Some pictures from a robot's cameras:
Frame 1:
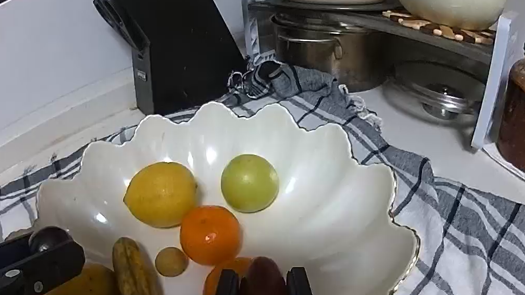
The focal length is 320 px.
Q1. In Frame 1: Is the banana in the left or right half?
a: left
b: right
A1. a

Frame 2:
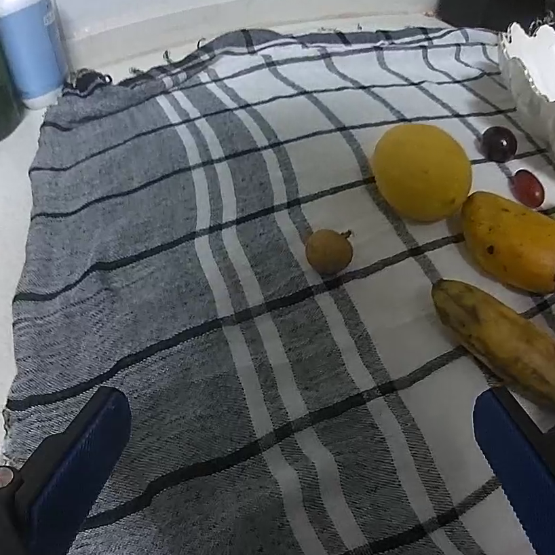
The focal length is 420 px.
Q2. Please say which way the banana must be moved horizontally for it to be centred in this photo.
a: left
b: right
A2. a

